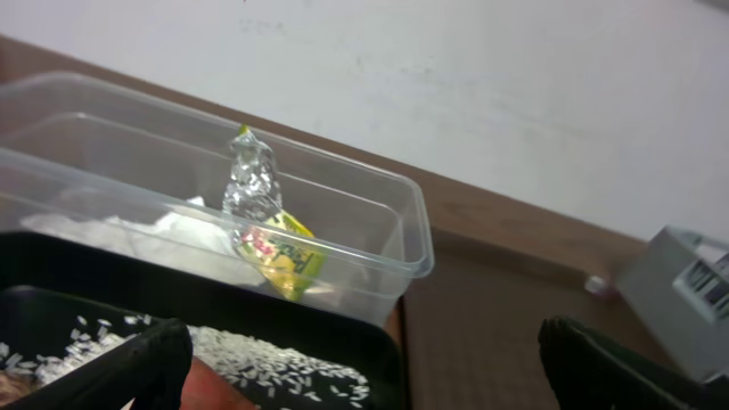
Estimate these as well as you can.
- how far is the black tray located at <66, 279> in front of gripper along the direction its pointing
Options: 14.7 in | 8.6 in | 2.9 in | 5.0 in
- 5.0 in
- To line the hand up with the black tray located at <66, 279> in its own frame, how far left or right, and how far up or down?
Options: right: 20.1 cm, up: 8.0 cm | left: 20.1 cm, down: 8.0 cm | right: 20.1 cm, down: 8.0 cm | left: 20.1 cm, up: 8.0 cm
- left: 20.1 cm, down: 8.0 cm
